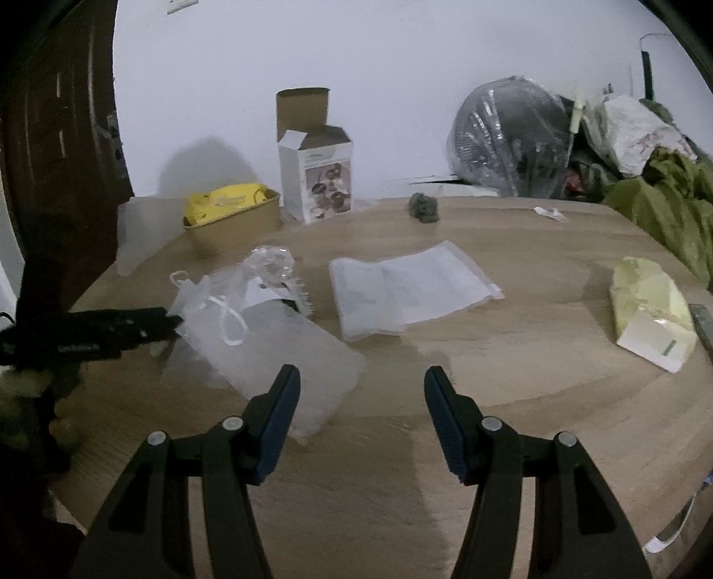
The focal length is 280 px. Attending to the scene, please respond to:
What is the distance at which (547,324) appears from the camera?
0.206m

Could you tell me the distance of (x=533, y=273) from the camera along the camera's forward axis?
26.9cm

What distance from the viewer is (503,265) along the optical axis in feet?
0.938

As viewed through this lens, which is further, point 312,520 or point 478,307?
point 478,307

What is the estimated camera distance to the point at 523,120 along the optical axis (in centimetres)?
50.4

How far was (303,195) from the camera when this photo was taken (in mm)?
384

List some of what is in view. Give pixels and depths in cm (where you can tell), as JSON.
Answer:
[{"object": "pale yellow packet", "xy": [651, 312]}, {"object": "wrapped fan", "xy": [513, 143], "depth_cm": 54.6}, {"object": "crumpled clear wrapper", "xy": [272, 263]}]

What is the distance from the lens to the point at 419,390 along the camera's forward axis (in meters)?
0.175

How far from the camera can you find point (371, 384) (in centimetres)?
18.3

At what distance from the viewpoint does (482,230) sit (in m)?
0.365

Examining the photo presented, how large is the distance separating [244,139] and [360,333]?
2.011 feet

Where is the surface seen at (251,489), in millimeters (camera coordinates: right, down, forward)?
(-65, 114, 124)

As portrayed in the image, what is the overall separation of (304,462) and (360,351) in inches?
3.76

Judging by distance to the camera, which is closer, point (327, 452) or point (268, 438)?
point (268, 438)

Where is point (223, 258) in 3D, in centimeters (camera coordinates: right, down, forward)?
(-20.1, -5.9, 36.3)

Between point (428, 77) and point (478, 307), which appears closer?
point (478, 307)

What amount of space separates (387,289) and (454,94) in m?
0.695

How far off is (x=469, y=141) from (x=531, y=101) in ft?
0.797
